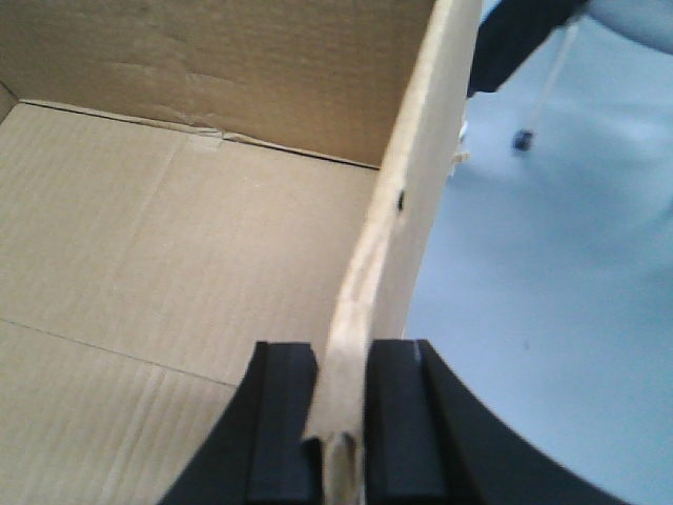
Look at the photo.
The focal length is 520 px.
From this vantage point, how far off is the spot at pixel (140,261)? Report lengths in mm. Depth: 312 mm.
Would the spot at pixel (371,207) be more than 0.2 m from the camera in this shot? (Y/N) N.
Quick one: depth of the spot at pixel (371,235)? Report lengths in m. The spot at pixel (371,235) sits about 0.109 m away.
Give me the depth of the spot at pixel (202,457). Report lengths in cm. 7.4 cm or so.
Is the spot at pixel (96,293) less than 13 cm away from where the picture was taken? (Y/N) N.
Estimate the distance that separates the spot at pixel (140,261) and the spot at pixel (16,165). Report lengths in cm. About 12.4 cm.
